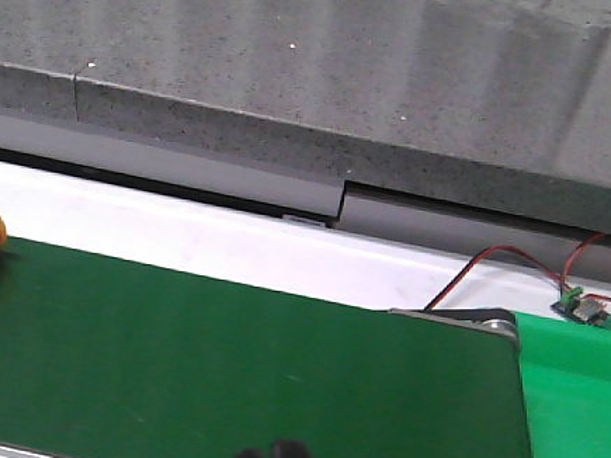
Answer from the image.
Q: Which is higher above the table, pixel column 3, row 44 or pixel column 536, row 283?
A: pixel column 3, row 44
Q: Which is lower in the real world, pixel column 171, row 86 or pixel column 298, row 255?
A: pixel column 298, row 255
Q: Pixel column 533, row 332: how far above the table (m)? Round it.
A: about 0.02 m
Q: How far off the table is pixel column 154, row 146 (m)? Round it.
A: about 0.04 m
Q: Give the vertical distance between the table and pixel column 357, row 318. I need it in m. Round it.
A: about 0.07 m
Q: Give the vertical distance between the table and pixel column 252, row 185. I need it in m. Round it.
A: about 0.03 m
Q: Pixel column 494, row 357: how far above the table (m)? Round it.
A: about 0.07 m
